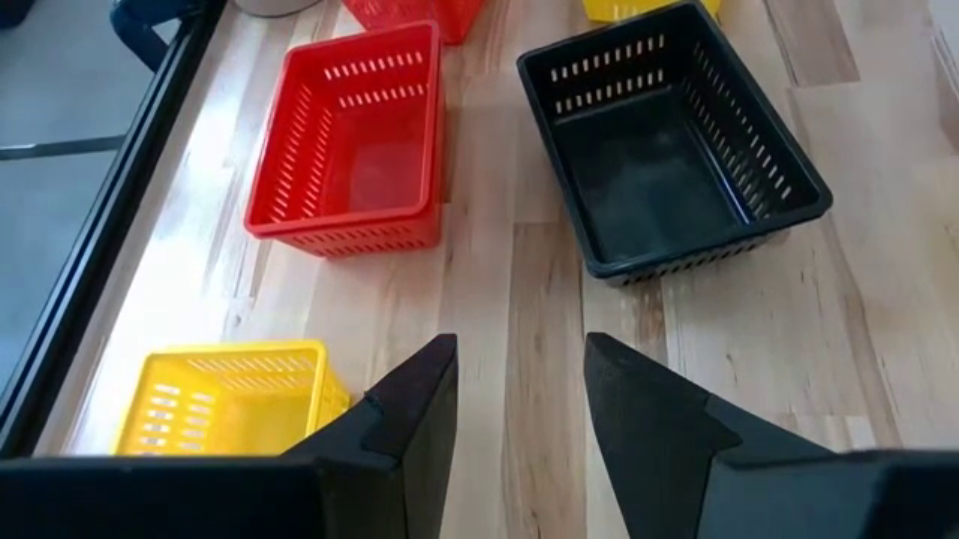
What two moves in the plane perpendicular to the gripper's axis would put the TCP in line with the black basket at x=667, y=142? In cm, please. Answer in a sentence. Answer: It's 11.3 centimeters right and 2.7 centimeters up in the gripper's frame.
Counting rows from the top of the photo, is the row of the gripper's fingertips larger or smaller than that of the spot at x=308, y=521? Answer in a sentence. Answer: The row number is smaller for the gripper's fingertips.
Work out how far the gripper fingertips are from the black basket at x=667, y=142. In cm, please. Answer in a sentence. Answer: The black basket at x=667, y=142 lies roughly 26.7 centimeters from the fingertips.
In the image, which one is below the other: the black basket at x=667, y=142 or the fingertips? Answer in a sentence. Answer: The fingertips appear below the black basket at x=667, y=142 in the image.
